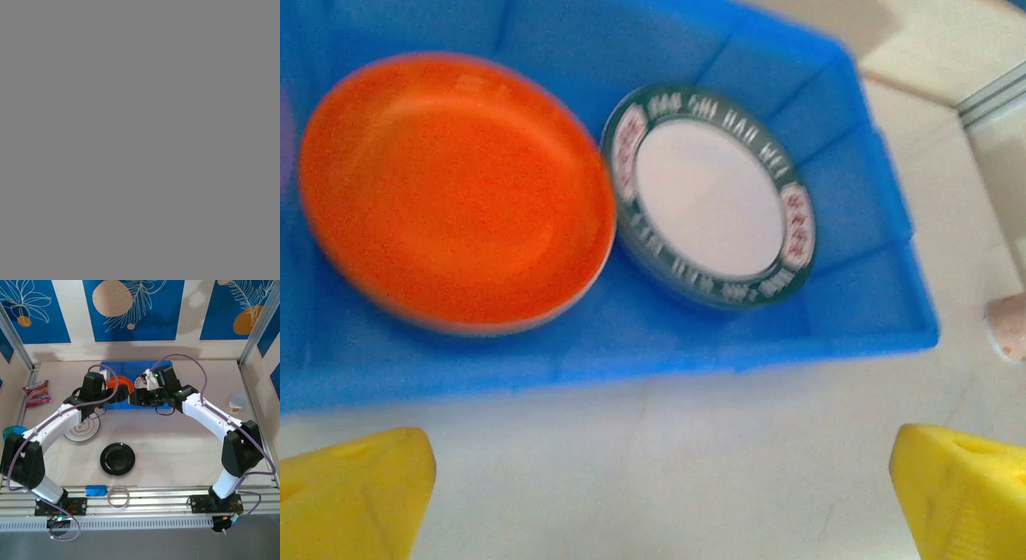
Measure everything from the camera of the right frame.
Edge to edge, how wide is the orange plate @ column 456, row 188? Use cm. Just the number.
14.9
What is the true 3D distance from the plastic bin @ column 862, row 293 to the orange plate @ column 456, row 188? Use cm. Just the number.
27.6
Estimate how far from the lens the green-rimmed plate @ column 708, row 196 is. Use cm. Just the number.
34.4
